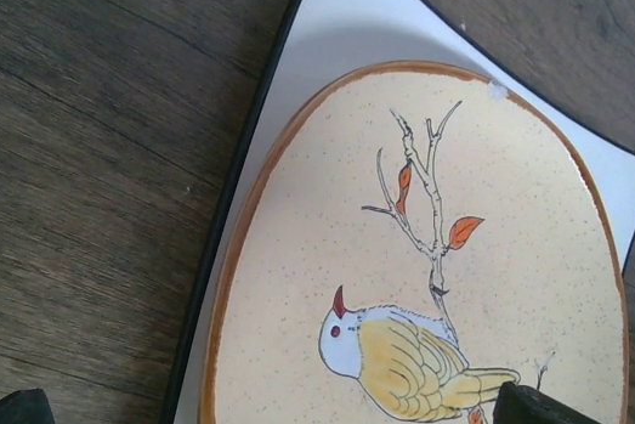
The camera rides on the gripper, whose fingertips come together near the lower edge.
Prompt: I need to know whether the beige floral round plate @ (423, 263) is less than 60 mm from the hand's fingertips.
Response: no

